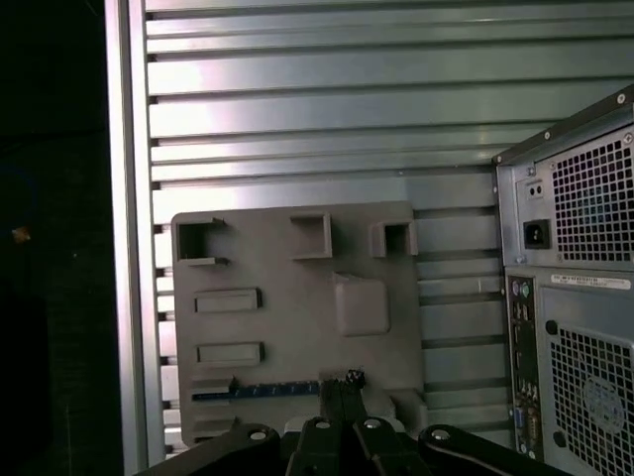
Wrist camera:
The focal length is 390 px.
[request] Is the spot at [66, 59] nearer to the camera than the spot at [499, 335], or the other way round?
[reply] The spot at [499, 335].
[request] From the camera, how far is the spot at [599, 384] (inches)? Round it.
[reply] About 10 inches.
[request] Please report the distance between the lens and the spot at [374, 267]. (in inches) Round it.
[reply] About 14 inches.
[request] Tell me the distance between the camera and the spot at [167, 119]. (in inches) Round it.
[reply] About 14 inches.
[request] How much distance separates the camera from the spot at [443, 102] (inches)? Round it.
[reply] About 14 inches.
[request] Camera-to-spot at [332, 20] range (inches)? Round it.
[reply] About 14 inches.
